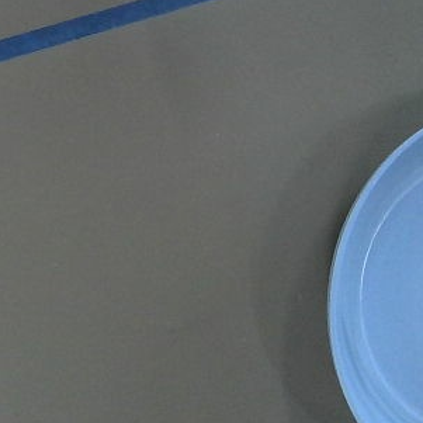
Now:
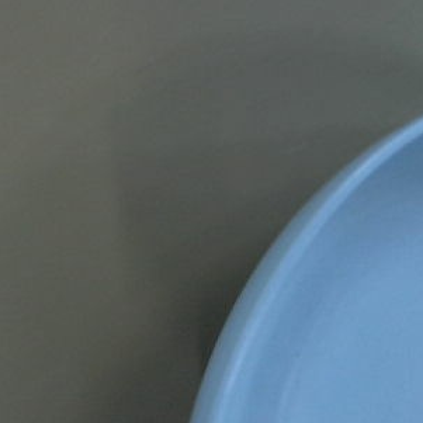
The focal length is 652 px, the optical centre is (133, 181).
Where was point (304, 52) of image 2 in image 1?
out of view
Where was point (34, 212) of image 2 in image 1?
[338, 150]
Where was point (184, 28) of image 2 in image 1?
[394, 40]
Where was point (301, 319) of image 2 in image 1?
out of view
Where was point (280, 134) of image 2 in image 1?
out of view
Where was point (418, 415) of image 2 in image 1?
out of view
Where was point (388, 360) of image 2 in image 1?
out of view
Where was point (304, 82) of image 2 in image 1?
out of view
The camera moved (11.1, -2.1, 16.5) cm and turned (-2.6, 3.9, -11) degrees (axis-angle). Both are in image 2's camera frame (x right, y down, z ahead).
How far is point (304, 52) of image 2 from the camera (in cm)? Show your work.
Match in image 1: out of view, so can't triangulate
Estimated depth ~ 18.8 cm
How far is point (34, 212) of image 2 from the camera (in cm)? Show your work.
Match in image 1: (338, 150)
Lens distortion: small
Corrected for the turn = (338, 150) rotated by (2.6, -3.9, 11) degrees = (296, 156)
Shift in x = 296 - 34 = 262 px
Pixels from centre = 296 - 133 = 163 px
Depth = (focal length * move right - pixels from centre * move ahead) / shift = (652 * 11.1 - 163 * 16.5) / 262 = (7237.2 - 2689.5) / 262 = 4547.7 / 262 = 17.4 cm
